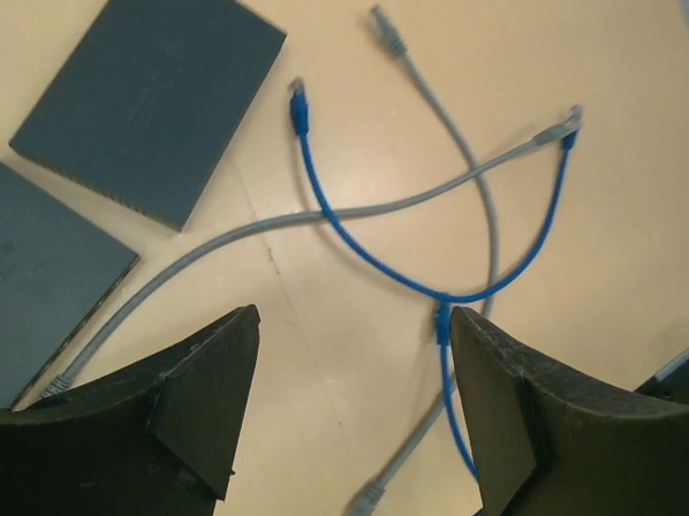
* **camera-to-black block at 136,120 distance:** 27.2 cm
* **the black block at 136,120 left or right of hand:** Left
